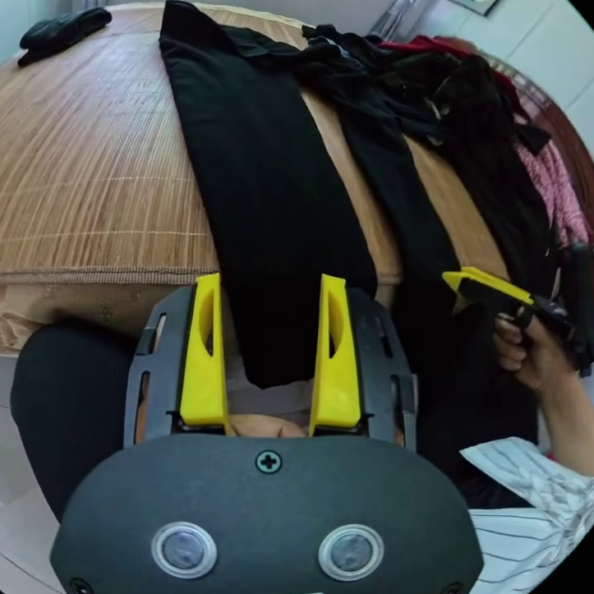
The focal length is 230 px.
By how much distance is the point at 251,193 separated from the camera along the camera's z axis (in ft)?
0.815

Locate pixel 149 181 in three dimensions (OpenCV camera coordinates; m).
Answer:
(-0.167, -0.132, 0.209)

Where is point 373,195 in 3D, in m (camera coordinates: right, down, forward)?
(0.131, -0.167, 0.355)

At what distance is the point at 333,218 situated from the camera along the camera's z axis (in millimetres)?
283

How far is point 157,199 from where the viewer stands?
0.208m

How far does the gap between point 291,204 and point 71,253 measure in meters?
0.251

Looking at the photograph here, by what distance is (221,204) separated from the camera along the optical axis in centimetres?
23.1

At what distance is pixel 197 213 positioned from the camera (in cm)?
22.4

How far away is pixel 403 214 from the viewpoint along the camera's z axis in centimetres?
34.5

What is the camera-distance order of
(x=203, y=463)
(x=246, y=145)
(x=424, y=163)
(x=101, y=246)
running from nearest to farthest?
1. (x=203, y=463)
2. (x=101, y=246)
3. (x=246, y=145)
4. (x=424, y=163)

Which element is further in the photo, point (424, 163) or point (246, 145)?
point (424, 163)

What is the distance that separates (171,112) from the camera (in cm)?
25.2

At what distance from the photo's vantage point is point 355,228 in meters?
0.293

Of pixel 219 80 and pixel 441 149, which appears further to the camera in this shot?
pixel 441 149

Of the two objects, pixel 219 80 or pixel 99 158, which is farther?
pixel 219 80

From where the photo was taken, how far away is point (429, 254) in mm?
334

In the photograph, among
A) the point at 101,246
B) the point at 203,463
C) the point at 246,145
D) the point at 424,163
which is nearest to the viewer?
the point at 203,463

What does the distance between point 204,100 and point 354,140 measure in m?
0.281

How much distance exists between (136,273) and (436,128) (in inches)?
35.79

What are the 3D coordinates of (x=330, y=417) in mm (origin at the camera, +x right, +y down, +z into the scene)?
(11, 37, 67)

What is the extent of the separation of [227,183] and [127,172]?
0.413 ft

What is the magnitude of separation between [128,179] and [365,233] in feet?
1.029

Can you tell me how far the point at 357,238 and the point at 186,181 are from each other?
0.732 feet
